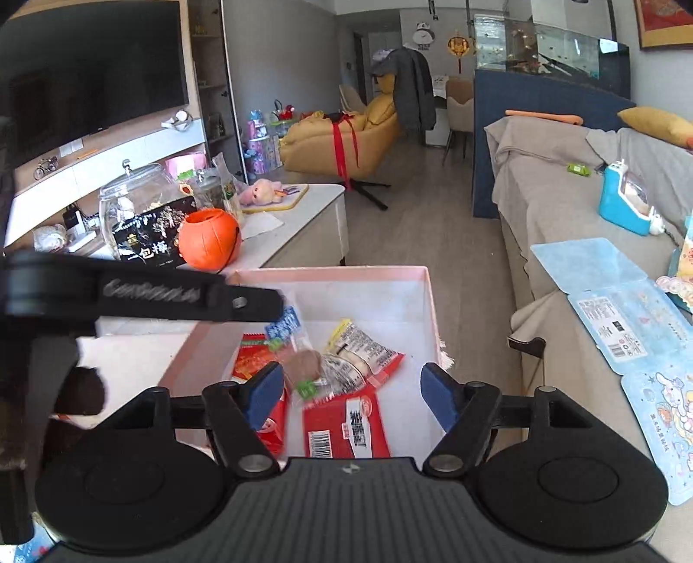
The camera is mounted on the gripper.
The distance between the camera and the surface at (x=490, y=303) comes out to 1195 millimeters.
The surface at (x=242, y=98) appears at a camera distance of 2708 millimeters.
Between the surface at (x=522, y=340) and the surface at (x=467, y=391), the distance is 654 millimeters.
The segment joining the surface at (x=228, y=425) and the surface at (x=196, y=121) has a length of 2638 millimeters.
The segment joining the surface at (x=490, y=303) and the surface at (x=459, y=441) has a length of 1249 millimeters.
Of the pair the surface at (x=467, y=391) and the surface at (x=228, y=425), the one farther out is the surface at (x=467, y=391).
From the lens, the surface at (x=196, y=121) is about 2027 millimeters away.
